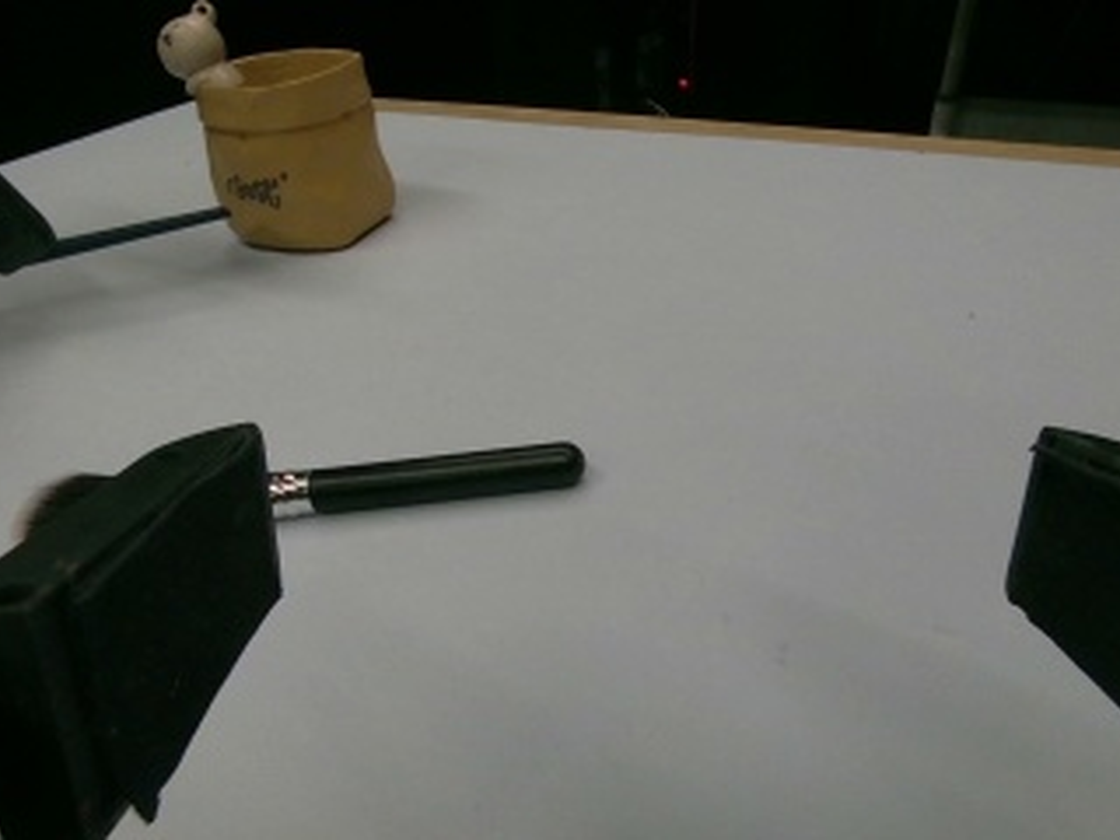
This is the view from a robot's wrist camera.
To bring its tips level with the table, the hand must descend 2.6 inches.
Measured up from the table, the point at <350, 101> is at 2.5 inches.
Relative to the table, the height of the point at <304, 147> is 1.9 inches.
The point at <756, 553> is 0.0 inches above the table.
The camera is 5.4 inches above the table.
